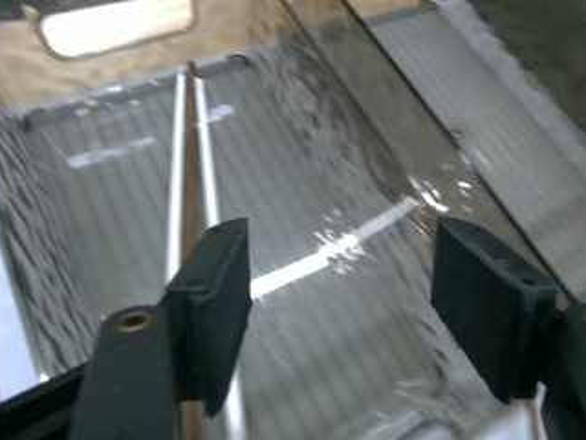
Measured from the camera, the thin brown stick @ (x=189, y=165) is 246 mm away.
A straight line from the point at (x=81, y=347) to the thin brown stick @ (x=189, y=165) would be 119 mm long.
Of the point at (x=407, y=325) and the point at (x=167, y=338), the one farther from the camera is the point at (x=407, y=325).
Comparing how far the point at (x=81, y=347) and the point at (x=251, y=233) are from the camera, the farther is the point at (x=251, y=233).
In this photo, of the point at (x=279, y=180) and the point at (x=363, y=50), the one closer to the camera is the point at (x=363, y=50).
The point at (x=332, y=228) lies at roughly 240 mm from the camera.
